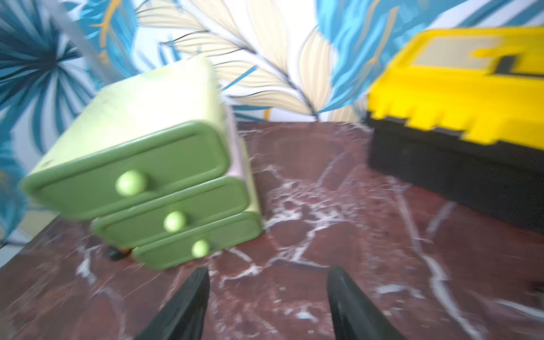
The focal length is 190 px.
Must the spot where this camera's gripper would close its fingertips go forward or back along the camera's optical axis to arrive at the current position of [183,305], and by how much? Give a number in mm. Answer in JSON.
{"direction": "back", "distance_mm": 26}

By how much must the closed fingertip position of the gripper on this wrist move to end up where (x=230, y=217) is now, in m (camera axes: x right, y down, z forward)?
(-0.053, 0.016, 0.178)

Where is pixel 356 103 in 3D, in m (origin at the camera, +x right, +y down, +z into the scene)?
(0.217, -0.146, 0.467)

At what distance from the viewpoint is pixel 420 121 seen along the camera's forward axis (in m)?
0.236

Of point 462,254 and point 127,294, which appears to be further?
point 127,294

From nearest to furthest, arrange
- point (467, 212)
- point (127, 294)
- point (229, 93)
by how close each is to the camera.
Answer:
1. point (467, 212)
2. point (127, 294)
3. point (229, 93)

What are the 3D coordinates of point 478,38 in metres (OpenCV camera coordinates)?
(0.278, -0.157, 0.250)

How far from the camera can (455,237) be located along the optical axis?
0.268 m

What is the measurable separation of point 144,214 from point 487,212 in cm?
46.5

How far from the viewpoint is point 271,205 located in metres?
0.371

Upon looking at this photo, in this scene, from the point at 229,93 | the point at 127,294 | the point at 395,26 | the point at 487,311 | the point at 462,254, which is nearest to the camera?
the point at 487,311

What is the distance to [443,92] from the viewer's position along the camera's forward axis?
0.219m

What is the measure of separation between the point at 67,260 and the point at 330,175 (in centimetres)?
56.9

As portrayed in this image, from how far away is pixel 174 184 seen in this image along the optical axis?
209 mm

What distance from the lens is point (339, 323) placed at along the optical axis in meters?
0.083

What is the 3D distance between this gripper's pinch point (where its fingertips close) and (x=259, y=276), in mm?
223

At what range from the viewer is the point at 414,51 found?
0.885 feet

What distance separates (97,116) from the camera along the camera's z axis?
234 mm

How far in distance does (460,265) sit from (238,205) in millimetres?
298

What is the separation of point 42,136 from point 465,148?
0.890 m

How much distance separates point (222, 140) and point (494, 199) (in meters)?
0.358

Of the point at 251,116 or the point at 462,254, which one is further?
the point at 251,116

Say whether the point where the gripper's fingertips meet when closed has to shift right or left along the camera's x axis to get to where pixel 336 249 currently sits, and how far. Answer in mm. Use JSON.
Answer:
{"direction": "right", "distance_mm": 105}

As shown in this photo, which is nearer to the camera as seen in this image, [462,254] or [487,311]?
[487,311]

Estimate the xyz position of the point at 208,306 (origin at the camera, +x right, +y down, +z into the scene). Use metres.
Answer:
(-0.086, 0.191, 0.280)

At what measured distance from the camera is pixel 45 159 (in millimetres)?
191

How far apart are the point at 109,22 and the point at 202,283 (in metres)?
0.717
